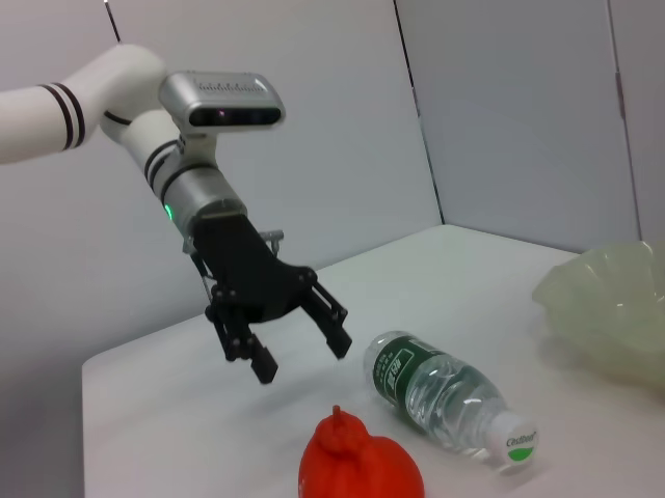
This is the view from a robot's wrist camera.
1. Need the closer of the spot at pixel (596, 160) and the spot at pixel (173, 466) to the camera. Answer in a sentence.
It looks like the spot at pixel (173, 466) is nearer.
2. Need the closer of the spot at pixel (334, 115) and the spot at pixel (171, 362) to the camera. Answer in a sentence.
It looks like the spot at pixel (171, 362) is nearer.
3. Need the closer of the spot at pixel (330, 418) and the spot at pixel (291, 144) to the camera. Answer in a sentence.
It looks like the spot at pixel (330, 418) is nearer.
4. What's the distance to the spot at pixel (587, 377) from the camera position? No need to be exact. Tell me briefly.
About 521 millimeters.
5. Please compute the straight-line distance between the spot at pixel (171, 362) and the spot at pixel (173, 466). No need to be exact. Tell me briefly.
Looks like 248 millimeters.
